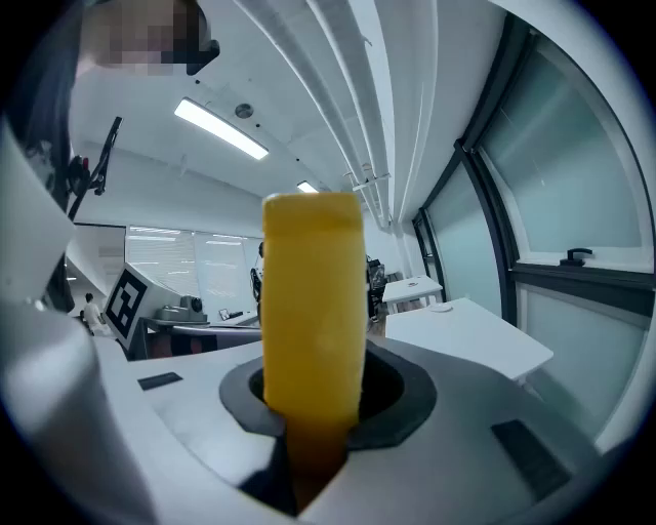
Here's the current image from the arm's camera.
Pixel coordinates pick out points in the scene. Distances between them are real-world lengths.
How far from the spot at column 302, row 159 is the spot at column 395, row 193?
Around 6.1ft
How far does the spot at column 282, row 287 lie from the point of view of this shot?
Around 0.2ft
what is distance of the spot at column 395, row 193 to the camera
Around 6.6ft
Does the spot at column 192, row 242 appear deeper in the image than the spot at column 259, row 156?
Yep
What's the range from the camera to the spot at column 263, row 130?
Around 6.0ft
